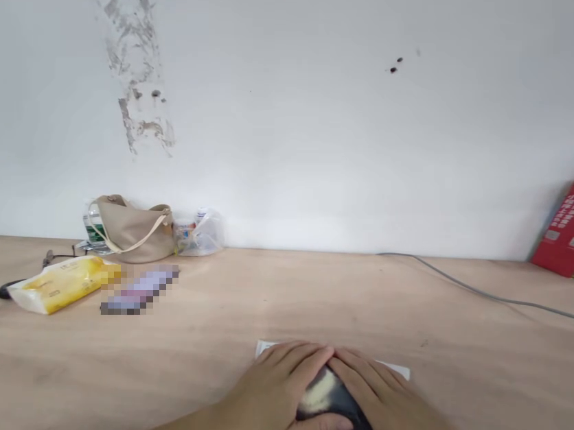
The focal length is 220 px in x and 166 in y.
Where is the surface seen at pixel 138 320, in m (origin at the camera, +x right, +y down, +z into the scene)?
(-0.258, 0.245, 0.347)

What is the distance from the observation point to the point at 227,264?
1.832 ft

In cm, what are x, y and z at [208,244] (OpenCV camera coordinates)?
(-21.7, 10.7, 56.8)

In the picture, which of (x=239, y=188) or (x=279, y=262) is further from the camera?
(x=239, y=188)

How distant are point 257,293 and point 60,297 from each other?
1.211 ft

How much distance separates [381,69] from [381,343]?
148.2cm

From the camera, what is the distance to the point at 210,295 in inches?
16.73

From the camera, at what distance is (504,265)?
0.614m

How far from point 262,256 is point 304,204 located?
0.377 meters

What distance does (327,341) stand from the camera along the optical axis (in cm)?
33.9

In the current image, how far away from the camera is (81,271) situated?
1.330 feet

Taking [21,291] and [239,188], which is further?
[239,188]

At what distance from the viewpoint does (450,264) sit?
61.2 centimetres

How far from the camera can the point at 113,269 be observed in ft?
1.521

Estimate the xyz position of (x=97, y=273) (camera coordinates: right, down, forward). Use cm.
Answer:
(-41.4, 17.0, 42.8)

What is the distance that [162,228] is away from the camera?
2.028ft

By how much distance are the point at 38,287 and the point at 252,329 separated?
15.74 inches

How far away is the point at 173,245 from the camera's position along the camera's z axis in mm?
594

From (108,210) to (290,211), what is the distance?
1.949 feet

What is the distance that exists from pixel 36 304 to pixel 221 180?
2.249ft
